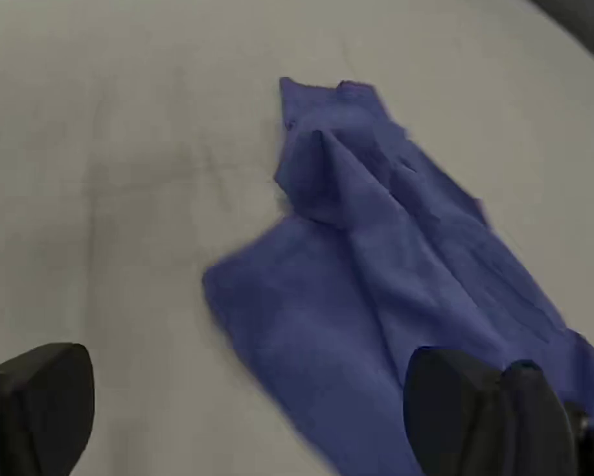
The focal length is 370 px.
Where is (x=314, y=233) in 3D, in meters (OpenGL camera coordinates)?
(0.009, 0.002, -0.195)

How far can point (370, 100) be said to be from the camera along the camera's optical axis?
0.840 feet

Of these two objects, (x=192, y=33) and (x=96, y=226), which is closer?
(x=96, y=226)

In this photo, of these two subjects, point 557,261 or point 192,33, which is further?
point 192,33

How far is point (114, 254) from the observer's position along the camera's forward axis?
164 mm

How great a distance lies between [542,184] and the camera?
0.874 ft

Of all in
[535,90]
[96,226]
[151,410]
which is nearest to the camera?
[151,410]

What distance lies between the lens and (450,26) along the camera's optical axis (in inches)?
15.31

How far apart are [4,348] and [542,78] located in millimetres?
580

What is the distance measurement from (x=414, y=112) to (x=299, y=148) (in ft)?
0.391

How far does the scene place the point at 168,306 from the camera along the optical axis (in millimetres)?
160

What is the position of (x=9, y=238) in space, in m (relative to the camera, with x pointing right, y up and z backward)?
(-0.147, -0.005, -0.152)

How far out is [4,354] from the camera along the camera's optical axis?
0.127 metres

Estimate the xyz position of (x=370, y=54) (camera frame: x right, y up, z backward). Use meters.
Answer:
(0.071, 0.163, -0.303)

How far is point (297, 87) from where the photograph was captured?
0.250 m

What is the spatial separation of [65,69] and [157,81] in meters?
0.077

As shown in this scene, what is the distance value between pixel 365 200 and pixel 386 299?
54 mm

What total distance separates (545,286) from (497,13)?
1.677 ft

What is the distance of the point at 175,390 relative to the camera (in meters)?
0.143

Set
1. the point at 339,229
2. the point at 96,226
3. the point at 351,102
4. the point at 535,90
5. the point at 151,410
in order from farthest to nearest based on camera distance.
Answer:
the point at 535,90
the point at 351,102
the point at 339,229
the point at 96,226
the point at 151,410

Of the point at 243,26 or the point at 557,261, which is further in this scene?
the point at 243,26

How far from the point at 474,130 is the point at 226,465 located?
291 mm

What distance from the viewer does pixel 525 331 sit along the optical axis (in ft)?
0.625
